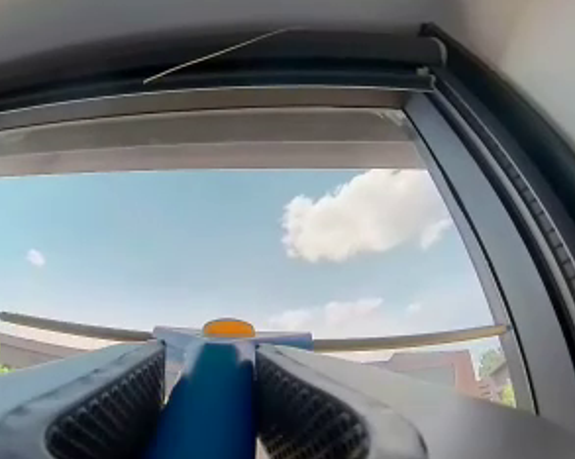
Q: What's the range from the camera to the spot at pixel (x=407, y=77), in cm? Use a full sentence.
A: The range from the camera to the spot at pixel (x=407, y=77) is 36.6 cm.
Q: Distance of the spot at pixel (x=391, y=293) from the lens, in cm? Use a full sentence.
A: The distance from the camera to the spot at pixel (x=391, y=293) is 38.1 cm.
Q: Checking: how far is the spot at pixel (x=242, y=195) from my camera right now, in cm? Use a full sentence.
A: The picture puts the spot at pixel (x=242, y=195) at a depth of 42.9 cm.
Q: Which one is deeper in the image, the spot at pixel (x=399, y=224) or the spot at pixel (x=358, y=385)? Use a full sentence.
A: Of the spot at pixel (x=358, y=385) and the spot at pixel (x=399, y=224), the camera is farther from the spot at pixel (x=399, y=224).
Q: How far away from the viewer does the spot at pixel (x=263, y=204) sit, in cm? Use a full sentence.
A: The distance between the lens and the spot at pixel (x=263, y=204) is 42.6 cm.
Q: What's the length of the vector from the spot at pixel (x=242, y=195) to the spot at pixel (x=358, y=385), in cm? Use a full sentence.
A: The actual distance between the spot at pixel (x=242, y=195) and the spot at pixel (x=358, y=385) is close to 37.6 cm.
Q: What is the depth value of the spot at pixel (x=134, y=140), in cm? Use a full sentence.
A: The spot at pixel (x=134, y=140) sits 43.0 cm from the camera.
